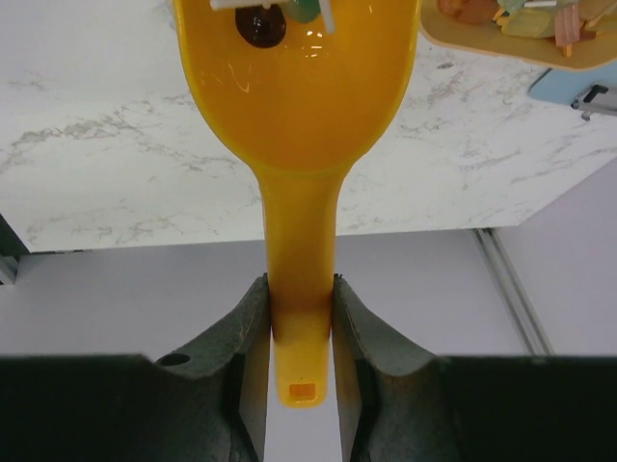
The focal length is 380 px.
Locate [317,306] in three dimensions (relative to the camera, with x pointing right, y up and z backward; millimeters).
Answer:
(4, -25, -129)

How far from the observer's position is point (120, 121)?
10.98 inches

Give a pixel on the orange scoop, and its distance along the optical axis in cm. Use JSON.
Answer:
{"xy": [301, 280], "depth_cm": 12.4}

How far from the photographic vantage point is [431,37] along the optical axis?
22.2cm

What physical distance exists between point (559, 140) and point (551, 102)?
90 mm

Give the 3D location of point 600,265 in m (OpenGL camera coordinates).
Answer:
(0.407, -0.046, -0.517)

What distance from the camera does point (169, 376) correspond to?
0.04 m

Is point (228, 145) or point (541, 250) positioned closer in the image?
point (228, 145)

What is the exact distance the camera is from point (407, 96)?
316 mm

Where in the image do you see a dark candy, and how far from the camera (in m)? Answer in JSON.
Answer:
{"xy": [260, 23], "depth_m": 0.093}

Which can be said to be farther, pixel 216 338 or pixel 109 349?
pixel 109 349

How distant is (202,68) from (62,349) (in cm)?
46.2

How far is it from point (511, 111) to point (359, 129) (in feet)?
1.07

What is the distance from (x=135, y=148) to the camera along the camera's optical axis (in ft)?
1.01

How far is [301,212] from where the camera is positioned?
114 mm

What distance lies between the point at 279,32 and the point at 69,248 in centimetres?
42.0

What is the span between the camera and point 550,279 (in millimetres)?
585

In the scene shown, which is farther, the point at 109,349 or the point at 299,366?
the point at 109,349

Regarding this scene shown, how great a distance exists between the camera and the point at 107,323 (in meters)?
0.46
